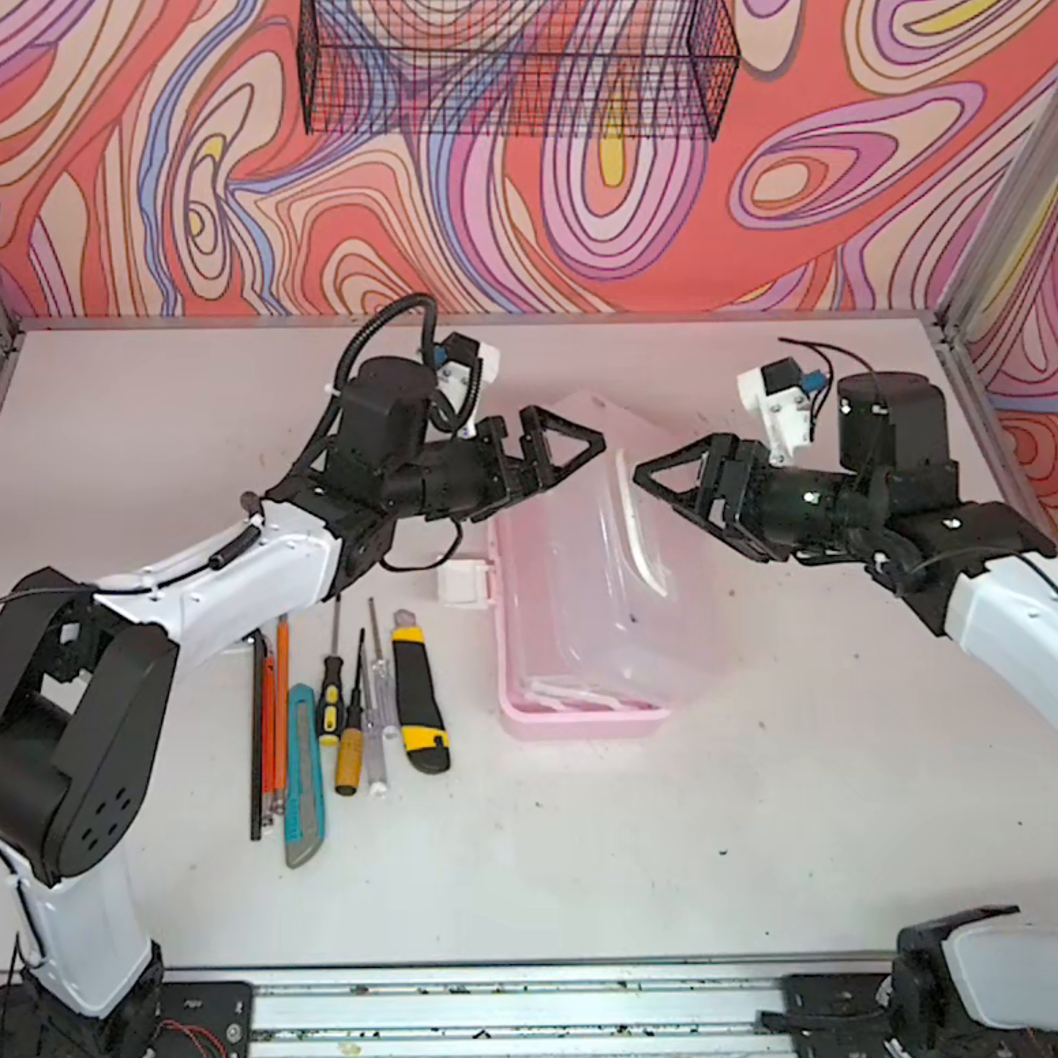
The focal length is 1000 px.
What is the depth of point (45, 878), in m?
0.490
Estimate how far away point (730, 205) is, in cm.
117.0
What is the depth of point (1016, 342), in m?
1.172
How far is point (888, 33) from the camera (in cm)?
101.1
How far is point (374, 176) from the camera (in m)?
1.131
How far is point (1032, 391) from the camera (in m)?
1.132
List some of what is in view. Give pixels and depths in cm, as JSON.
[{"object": "black yellow box cutter", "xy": [427, 741], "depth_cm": 88.7}, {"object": "amber handled screwdriver", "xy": [349, 762], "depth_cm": 86.6}, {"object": "black yellow screwdriver", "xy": [330, 704], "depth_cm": 89.7}, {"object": "teal utility knife", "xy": [304, 821], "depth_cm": 83.9}]
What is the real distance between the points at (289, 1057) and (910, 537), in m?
0.580
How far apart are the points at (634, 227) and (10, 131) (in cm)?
71.0
